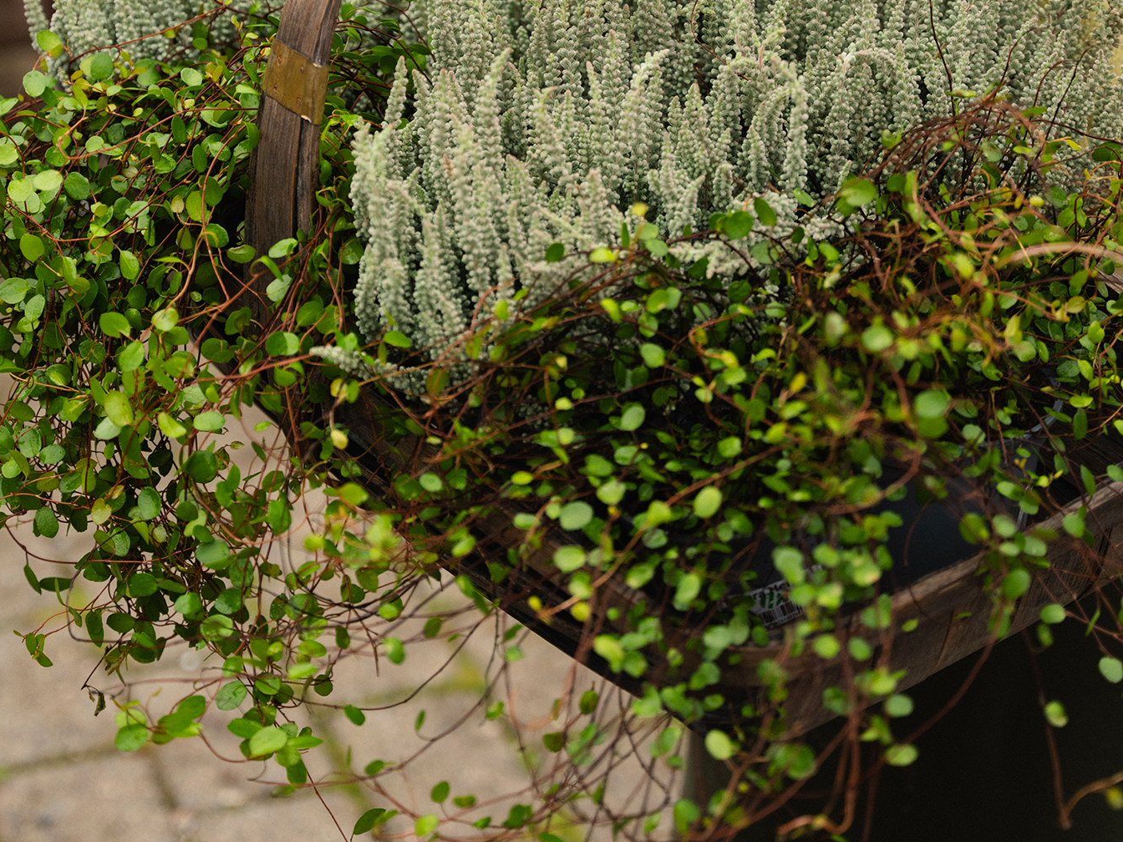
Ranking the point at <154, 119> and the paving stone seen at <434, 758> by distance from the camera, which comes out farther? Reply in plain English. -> The paving stone seen at <434, 758> is further away.
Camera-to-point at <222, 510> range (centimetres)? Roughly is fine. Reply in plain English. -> Around 87 cm.
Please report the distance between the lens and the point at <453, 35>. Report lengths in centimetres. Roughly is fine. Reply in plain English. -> That's 93 cm.
